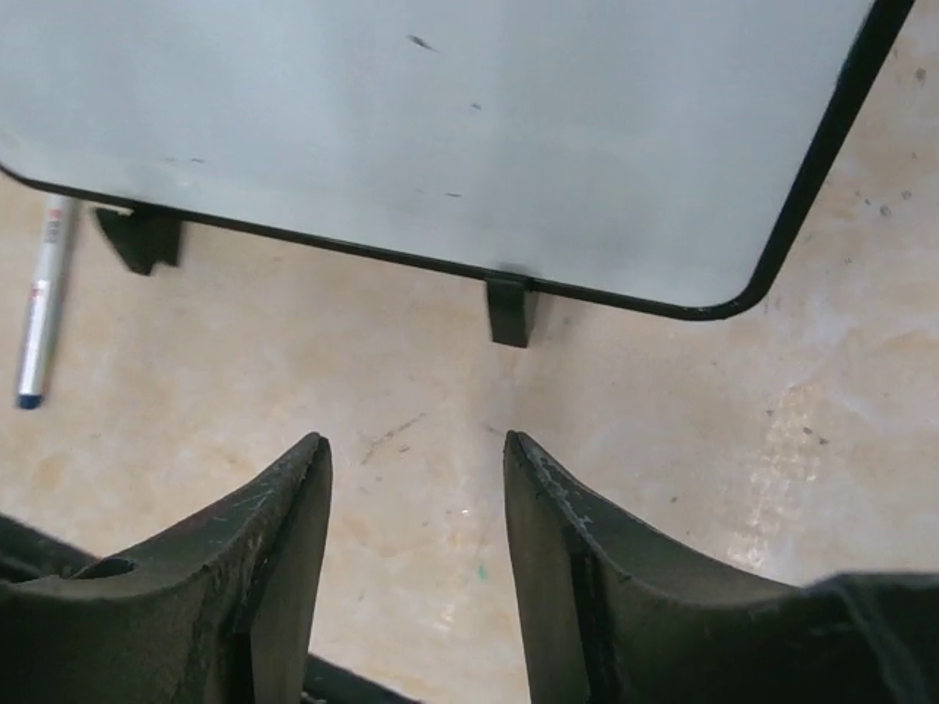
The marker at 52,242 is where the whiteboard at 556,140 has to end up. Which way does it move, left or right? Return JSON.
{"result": "left"}
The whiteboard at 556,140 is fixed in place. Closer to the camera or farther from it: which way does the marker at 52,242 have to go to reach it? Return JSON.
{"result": "closer"}
